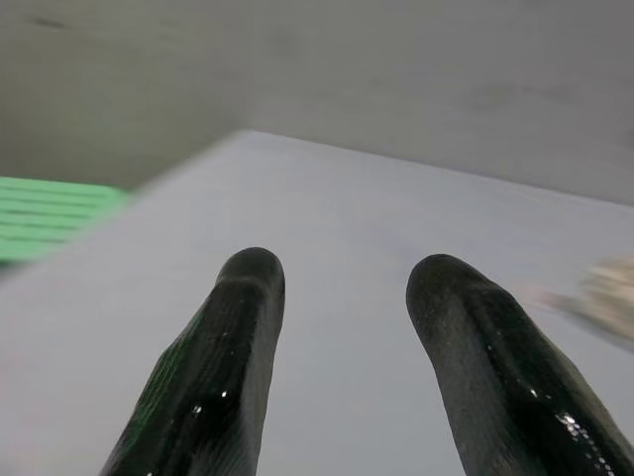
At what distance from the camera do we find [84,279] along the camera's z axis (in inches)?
10.42

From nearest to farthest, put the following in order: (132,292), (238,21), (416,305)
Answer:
(416,305)
(132,292)
(238,21)

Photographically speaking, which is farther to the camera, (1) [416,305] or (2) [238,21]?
(2) [238,21]

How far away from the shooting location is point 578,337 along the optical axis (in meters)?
0.294

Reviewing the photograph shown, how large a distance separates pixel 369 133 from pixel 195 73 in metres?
0.362

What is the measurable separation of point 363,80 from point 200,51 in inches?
12.48

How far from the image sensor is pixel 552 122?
31.54 inches

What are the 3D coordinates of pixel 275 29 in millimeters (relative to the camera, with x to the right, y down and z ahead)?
(-88, -390, 756)

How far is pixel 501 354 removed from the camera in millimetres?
64

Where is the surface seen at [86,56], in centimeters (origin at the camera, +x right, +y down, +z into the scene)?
(-46.0, -35.0, 77.8)

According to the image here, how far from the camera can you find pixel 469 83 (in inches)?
30.97

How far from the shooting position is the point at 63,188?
0.741 m

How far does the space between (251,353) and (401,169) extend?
75.5cm

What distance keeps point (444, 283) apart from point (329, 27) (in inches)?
30.88

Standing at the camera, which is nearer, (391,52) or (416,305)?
(416,305)

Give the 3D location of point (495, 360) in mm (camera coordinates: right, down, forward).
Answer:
(28, 20, 64)

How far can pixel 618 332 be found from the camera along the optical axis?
293 millimetres

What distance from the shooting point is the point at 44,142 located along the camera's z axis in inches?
34.05

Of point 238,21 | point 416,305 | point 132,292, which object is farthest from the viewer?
point 238,21

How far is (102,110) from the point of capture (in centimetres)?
81.7

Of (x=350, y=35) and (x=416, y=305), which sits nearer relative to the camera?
(x=416, y=305)

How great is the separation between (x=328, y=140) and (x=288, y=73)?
14.9cm

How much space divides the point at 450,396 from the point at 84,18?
0.934 m
